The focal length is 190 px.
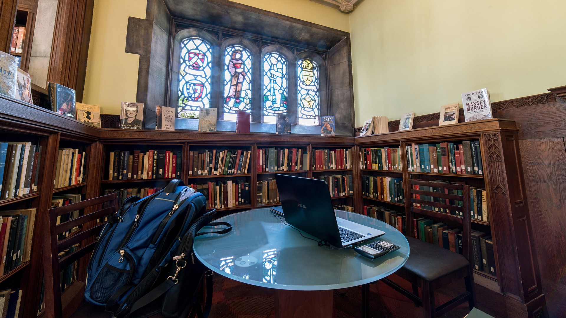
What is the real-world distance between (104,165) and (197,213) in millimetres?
1503

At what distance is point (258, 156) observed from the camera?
7.50 feet

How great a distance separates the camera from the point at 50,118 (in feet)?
3.76

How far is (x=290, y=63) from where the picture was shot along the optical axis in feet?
10.8

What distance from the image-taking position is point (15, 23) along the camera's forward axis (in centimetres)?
182

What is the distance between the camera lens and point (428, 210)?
152 cm

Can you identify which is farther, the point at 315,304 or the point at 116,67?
the point at 116,67

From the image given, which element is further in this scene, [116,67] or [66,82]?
[116,67]

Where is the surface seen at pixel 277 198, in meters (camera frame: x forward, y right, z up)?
(2.32, -0.06, -0.49)

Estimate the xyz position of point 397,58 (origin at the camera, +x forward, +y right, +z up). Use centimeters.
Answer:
(248, 149, 131)

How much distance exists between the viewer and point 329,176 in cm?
262

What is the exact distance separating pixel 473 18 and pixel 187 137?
299 cm

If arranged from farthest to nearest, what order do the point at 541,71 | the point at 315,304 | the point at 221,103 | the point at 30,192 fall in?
1. the point at 221,103
2. the point at 541,71
3. the point at 30,192
4. the point at 315,304

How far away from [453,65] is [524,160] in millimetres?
1078

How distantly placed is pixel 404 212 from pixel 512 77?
1.55 meters

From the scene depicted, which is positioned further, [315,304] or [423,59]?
[423,59]

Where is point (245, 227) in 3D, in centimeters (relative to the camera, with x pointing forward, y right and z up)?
(113, -22, -41)

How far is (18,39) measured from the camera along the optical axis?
1.67m

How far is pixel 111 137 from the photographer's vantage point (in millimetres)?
1751

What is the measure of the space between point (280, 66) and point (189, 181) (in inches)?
92.3

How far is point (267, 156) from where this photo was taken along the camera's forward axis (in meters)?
2.32

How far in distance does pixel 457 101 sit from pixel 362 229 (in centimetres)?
183

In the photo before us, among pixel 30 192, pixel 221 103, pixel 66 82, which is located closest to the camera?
pixel 30 192
